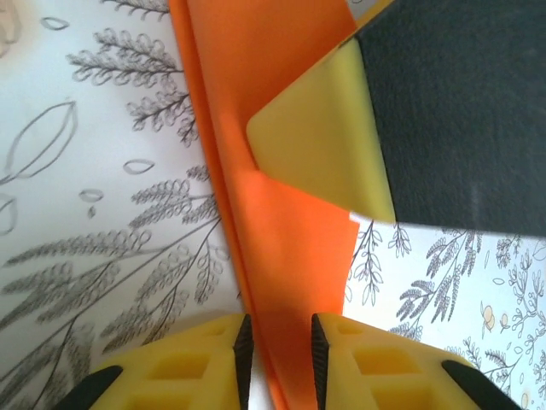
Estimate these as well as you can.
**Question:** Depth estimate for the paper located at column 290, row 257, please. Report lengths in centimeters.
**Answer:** 10.4 cm.

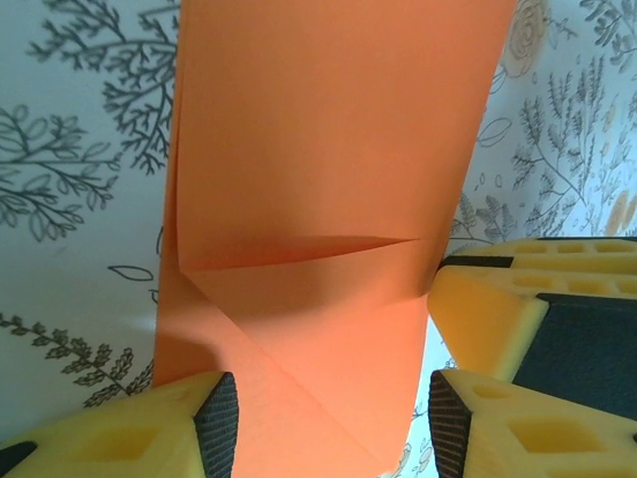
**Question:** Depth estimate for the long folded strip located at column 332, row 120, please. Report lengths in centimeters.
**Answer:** 9.3 cm.

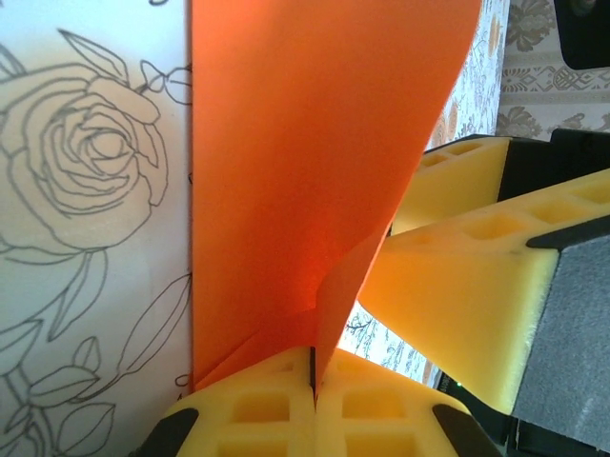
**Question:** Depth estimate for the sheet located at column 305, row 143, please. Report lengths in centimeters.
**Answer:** 8.1 cm.

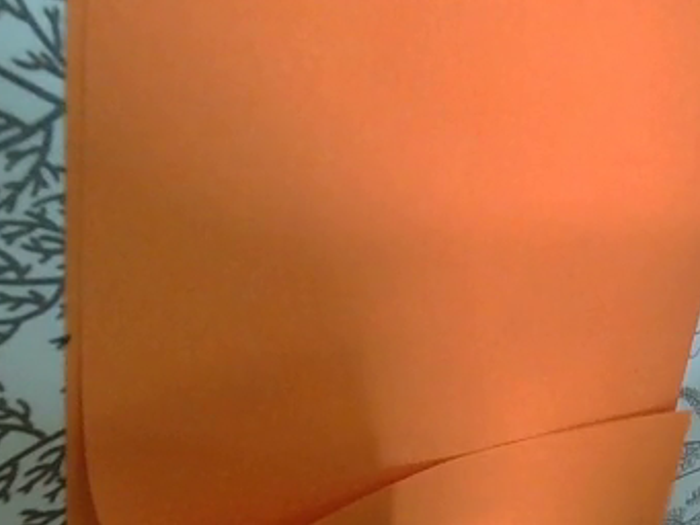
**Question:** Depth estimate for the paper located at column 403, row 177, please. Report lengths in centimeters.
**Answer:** 7.9 cm.

